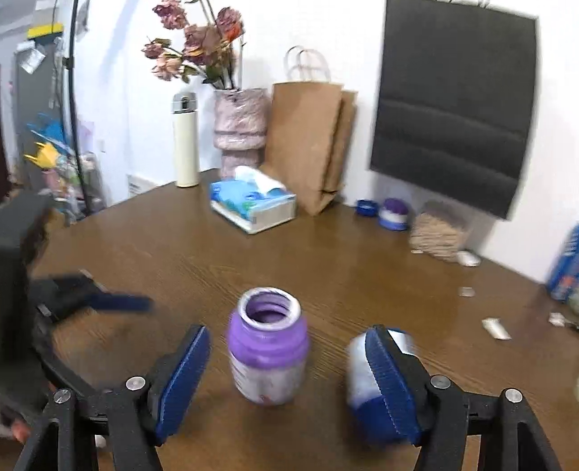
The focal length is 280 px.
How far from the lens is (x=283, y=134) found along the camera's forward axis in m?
0.57

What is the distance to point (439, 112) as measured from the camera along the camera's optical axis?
0.33 m

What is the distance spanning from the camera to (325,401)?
218 mm

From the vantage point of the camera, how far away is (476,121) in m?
0.29

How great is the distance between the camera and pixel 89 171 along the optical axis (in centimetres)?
143.3

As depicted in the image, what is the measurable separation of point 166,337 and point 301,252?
24.0cm

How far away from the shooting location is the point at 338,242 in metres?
0.46

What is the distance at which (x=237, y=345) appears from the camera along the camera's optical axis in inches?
7.20

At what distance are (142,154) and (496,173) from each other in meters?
1.26

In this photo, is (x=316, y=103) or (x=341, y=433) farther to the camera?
(x=316, y=103)

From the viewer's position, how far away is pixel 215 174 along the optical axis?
73.6 cm

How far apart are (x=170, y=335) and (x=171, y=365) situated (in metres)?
0.22

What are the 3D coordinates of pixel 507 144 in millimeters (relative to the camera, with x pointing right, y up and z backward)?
(295, 131, -273)

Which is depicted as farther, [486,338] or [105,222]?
[105,222]

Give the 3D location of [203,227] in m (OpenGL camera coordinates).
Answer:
(-0.154, 0.015, -0.475)

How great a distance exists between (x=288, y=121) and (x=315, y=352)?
461mm

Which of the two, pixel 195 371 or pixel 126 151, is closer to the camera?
pixel 195 371

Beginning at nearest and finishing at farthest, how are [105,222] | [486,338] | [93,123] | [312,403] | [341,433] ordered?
[341,433], [312,403], [486,338], [105,222], [93,123]

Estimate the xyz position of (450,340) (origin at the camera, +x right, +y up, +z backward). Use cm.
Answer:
(20.1, -12.6, -28.2)

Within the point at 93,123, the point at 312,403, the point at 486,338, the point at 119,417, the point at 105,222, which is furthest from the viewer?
the point at 93,123

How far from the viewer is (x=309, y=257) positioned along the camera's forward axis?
0.42m

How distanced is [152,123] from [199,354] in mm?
1120

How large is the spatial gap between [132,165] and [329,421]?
1.37m
